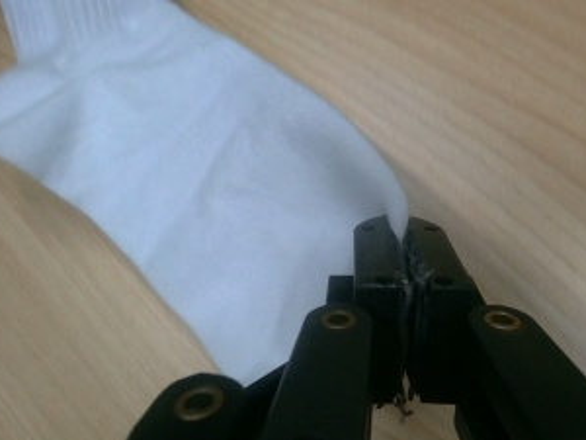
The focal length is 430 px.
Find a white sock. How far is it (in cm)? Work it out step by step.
Location: (213, 165)
Endpoints: (102, 225), (256, 56)
Size in the image = sqrt((256 - 102)^2 + (225 - 56)^2) = 229 px
Real size: about 9.0 cm
Distance from the camera = focal length * real size / size in the image = 430 * 9.0 / 229 = 16.9 cm
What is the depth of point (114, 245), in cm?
16.2
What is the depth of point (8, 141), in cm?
16.5
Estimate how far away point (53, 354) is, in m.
0.152
